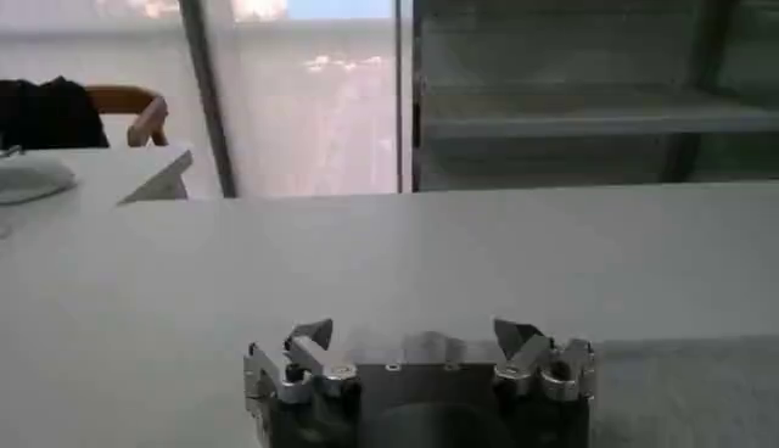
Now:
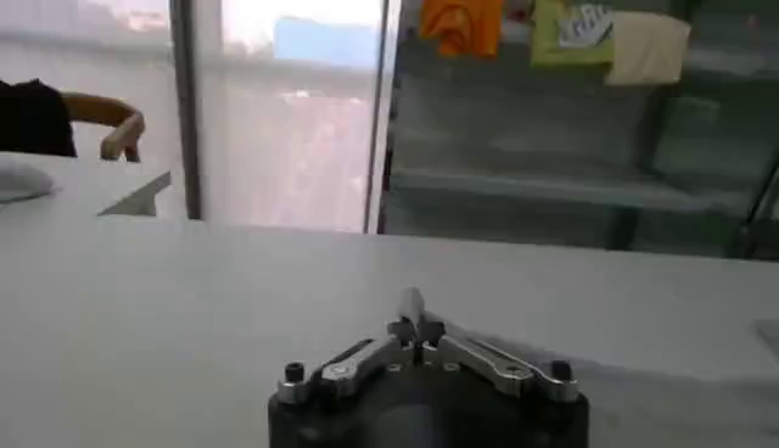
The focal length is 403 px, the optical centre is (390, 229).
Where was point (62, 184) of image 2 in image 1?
[83, 177]
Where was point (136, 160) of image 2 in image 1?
[164, 143]
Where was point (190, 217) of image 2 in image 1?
[226, 195]
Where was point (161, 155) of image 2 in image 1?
[188, 135]
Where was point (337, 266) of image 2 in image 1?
[366, 233]
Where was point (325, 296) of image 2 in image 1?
[355, 268]
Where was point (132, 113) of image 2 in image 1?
[153, 98]
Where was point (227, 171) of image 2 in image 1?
[255, 145]
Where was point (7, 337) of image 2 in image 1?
[29, 342]
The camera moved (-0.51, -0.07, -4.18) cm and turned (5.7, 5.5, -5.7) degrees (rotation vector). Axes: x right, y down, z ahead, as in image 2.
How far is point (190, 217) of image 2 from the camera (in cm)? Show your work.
In image 1: (226, 195)
Lens distortion: small
Corrected for the turn = (226, 195) rotated by (-5.7, -5.5, 5.7) degrees = (182, 216)
Parallax in x = 182 - 190 = -8 px, too small to triangulate
Depth ≈ 164.5 cm
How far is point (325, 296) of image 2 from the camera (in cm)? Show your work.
In image 1: (355, 268)
Lens distortion: small
Corrected for the turn = (355, 268) rotated by (-5.7, -5.5, 5.7) degrees = (309, 304)
Parallax in x = 309 - 325 = -16 px
Pixels from centre = 309 - 390 = -81 px
Depth = (focal length × move right - pixels from centre × move ahead) / parallax = (403 × (-0.51) - (-81) × (-4.18)) / (-16) = (-205.53 - 338.58) / (-16) = -544.11 / (-16) = 34.0 cm
